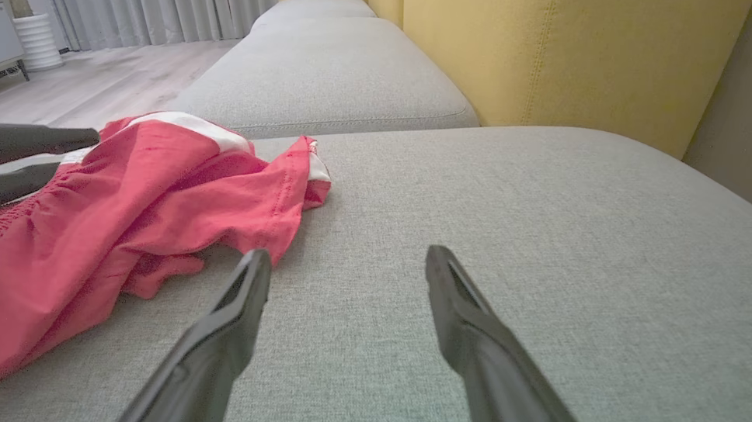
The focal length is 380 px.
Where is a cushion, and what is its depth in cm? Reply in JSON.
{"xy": [329, 74], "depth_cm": 68.9}
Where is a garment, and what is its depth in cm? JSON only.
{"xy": [171, 191], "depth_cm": 23.3}
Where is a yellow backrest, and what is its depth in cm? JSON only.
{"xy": [575, 14], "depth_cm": 48.2}
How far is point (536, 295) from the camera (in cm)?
21.8
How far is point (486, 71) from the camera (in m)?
0.64
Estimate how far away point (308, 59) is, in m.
0.78
